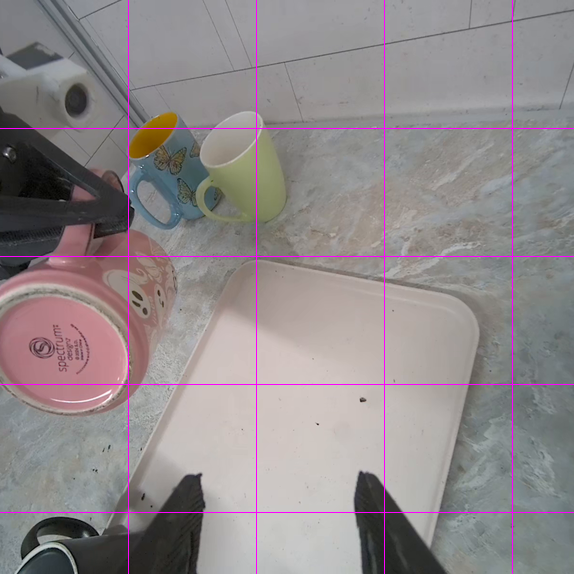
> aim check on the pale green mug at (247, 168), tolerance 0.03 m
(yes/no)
no
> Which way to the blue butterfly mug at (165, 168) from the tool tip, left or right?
left
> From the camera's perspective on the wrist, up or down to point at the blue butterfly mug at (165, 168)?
up
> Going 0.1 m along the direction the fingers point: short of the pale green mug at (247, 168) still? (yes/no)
yes
